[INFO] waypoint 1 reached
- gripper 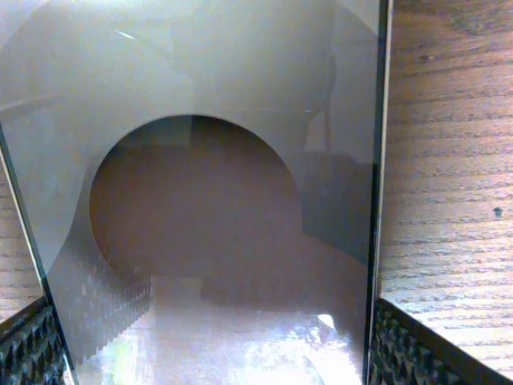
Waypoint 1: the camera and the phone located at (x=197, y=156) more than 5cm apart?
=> Yep.
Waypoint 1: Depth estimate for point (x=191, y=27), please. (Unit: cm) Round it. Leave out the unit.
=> 7
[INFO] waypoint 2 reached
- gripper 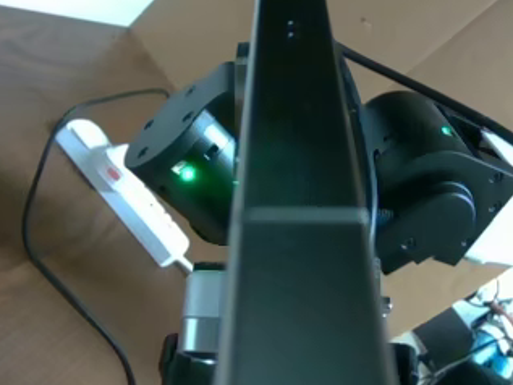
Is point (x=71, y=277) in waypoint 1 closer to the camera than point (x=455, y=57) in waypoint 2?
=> Yep.
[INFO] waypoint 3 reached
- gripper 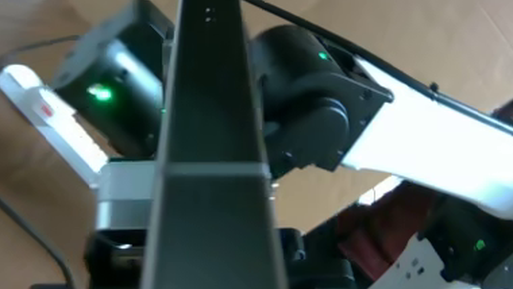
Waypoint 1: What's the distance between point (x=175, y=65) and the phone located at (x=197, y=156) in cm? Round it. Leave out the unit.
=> 2
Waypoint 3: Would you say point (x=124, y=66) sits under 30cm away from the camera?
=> Yep.
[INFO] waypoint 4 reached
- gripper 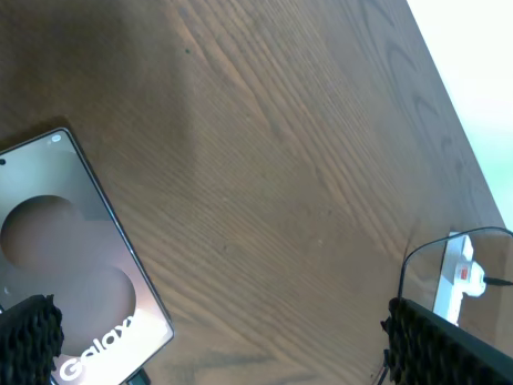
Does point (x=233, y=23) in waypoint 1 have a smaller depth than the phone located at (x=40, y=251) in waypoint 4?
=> Yep.
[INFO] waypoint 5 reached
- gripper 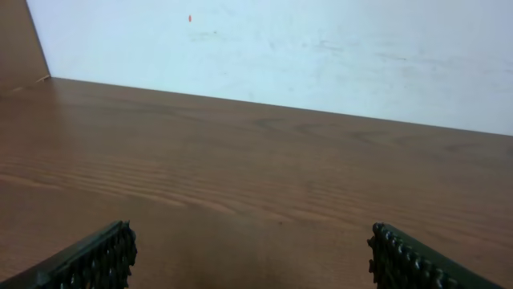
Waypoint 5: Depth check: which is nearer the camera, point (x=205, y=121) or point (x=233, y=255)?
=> point (x=233, y=255)
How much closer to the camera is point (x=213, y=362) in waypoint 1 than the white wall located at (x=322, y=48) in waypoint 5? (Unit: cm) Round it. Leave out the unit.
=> 44
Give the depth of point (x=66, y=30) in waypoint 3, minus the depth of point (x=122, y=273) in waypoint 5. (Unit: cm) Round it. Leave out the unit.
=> 80
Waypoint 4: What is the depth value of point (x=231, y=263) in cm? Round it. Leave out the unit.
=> 30
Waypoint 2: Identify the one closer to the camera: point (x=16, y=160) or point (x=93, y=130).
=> point (x=16, y=160)
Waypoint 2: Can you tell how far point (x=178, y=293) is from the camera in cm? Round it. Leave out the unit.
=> 65
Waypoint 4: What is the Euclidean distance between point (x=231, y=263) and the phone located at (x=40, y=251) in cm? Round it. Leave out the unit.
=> 15
